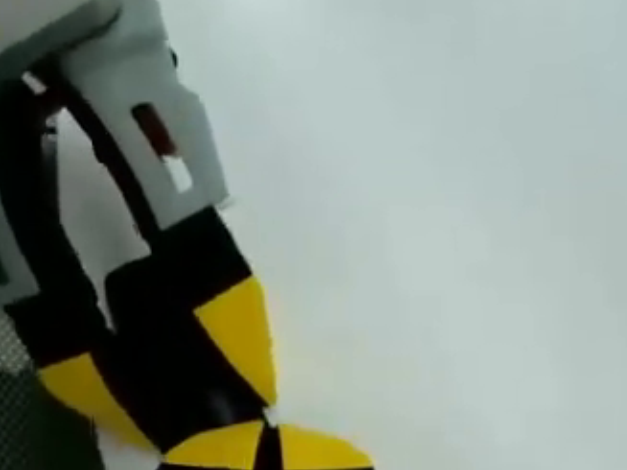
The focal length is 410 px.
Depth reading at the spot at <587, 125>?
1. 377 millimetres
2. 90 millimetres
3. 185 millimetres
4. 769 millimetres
3.
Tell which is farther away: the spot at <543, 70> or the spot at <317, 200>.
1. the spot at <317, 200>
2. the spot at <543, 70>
2.
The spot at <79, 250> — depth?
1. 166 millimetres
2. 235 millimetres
1.
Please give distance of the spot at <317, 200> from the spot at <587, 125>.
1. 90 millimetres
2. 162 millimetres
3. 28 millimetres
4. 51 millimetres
2.
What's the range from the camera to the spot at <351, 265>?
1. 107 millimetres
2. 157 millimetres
2.
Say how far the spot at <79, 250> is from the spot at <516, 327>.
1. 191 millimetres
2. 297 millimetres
1.
